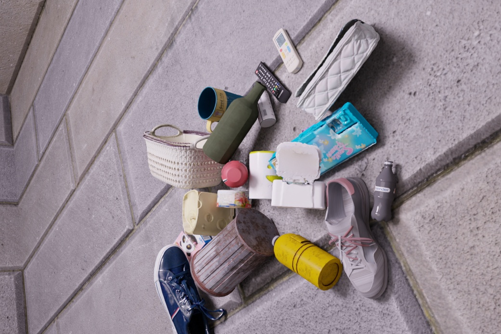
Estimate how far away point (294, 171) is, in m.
0.814
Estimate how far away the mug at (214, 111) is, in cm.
113.3
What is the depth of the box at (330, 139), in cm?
89.2
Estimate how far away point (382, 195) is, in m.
0.783
